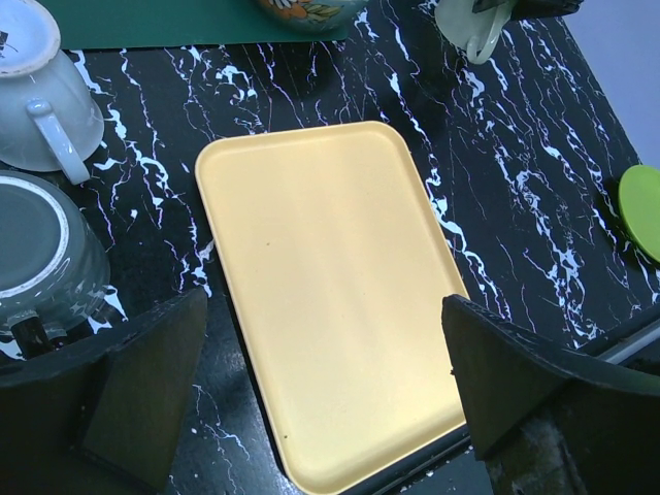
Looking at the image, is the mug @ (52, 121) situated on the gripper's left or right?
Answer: left
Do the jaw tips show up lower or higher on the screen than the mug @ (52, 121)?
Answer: lower
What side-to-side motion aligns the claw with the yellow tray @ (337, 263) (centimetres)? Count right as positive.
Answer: 0.7
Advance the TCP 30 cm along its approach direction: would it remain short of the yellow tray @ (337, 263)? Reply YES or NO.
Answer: NO
